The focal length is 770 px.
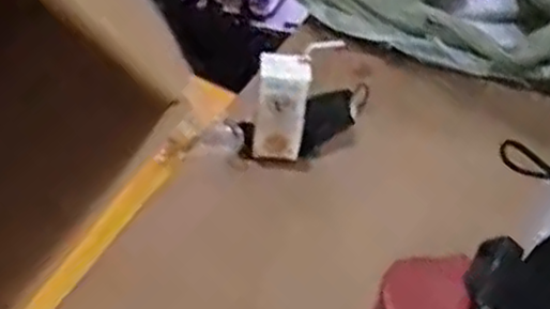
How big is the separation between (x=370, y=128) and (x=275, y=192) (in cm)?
17.5

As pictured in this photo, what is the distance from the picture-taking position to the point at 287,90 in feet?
2.85

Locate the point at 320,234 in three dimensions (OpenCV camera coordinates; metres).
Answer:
(0.051, 0.089, 0.855)

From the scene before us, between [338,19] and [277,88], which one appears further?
[338,19]

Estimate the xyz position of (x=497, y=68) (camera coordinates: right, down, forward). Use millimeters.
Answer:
(312, -120, 1085)

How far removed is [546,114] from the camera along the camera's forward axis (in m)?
1.02

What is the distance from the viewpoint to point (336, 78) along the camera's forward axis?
997 mm

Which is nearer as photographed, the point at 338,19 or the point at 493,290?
the point at 493,290

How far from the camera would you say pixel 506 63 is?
3.528 feet

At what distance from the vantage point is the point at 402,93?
1.01 m

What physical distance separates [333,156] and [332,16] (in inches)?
8.96

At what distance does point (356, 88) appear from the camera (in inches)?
39.18

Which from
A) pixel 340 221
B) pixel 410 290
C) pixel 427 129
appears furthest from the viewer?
pixel 427 129

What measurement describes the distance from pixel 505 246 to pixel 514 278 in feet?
0.11

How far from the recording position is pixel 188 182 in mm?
837

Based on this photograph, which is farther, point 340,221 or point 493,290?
point 340,221

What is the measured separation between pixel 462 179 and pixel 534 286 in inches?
7.00

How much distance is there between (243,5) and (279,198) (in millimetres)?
494

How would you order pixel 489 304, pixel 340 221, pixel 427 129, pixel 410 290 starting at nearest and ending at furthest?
pixel 410 290, pixel 489 304, pixel 340 221, pixel 427 129

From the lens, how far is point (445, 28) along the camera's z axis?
3.530ft

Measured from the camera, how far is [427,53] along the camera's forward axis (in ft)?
3.55

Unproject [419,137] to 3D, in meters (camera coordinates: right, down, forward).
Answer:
(0.184, -0.022, 0.976)

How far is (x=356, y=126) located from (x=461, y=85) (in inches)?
7.52
